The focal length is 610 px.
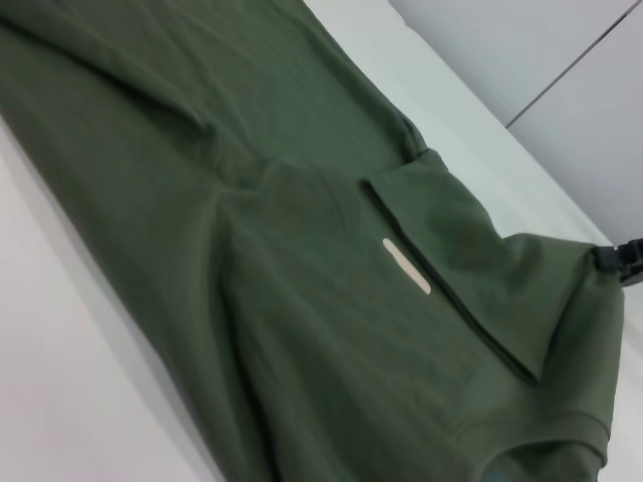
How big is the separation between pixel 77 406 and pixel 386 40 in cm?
67.1

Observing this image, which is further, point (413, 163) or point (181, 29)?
point (413, 163)

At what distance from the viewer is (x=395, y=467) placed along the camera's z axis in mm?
256

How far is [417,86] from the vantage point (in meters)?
0.731

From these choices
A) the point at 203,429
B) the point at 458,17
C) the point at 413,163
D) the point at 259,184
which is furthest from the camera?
the point at 458,17

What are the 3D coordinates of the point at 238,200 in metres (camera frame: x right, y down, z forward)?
(-0.041, -0.024, 0.326)

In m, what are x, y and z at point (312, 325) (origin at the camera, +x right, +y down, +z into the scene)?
(-0.001, 0.038, 0.290)

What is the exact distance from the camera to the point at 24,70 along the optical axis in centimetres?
29.1

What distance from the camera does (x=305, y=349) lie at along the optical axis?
0.275 metres

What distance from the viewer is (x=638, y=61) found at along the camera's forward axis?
2.718 feet

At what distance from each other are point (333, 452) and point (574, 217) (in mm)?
649

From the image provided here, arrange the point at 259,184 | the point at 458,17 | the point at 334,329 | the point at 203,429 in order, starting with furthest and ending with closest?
the point at 458,17 > the point at 259,184 > the point at 334,329 > the point at 203,429

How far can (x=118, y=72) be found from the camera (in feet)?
1.100

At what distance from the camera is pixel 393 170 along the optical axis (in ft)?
1.623

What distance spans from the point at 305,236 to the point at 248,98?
0.412ft

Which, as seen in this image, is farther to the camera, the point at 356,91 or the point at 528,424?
the point at 356,91

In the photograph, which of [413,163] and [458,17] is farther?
[458,17]

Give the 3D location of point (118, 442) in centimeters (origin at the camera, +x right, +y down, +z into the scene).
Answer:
(-6.8, 6.8, 21.3)

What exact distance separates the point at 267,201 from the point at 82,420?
169mm

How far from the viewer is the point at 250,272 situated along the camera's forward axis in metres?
0.283

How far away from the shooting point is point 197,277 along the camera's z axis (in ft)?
0.873

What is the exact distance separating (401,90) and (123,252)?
0.490 meters

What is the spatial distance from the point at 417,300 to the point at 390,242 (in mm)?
49
